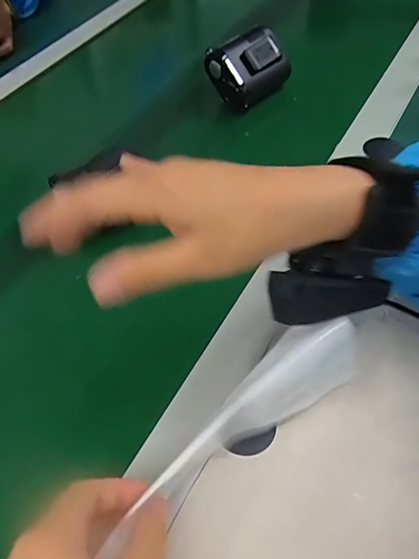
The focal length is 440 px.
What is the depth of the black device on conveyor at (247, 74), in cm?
47.9
